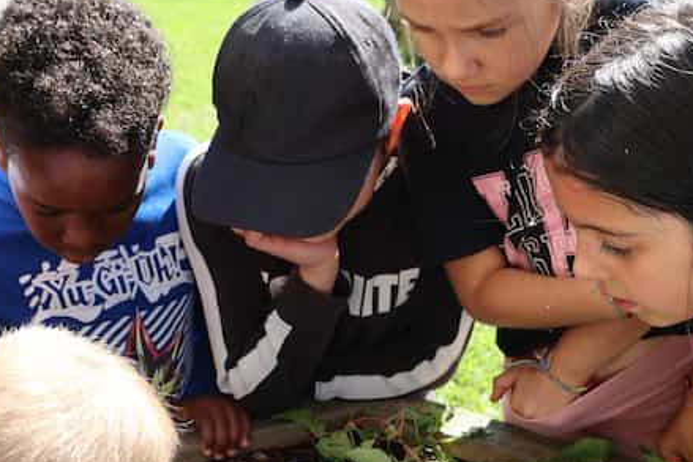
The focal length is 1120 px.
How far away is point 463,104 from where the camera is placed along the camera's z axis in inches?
80.5

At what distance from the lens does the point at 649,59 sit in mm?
1535

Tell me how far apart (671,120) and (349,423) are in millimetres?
995

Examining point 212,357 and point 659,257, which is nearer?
point 659,257

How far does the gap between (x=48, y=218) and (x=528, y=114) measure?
87 cm

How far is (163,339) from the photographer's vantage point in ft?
7.67

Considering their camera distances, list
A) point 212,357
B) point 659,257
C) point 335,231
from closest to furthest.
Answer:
point 659,257 < point 335,231 < point 212,357

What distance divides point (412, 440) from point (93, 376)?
114 centimetres

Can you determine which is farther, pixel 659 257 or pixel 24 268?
pixel 24 268

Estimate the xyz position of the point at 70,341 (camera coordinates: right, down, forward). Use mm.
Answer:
(-298, 120, 1207)

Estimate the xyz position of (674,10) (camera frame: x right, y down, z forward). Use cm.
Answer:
(45, -30, 159)

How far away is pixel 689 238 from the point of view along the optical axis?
1560mm

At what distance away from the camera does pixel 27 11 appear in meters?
2.07

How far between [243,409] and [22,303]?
49 centimetres

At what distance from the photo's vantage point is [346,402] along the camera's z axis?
2.37 m

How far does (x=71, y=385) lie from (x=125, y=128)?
0.90 metres

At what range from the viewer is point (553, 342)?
231 centimetres

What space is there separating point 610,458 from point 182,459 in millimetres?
842

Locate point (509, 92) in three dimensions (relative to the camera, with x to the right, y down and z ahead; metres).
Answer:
(0.28, -0.24, 1.99)

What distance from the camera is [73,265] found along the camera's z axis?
2244 mm

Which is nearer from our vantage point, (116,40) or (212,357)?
(116,40)

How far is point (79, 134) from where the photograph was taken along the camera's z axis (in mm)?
1929

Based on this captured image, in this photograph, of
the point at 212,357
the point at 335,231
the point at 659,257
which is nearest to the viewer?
the point at 659,257
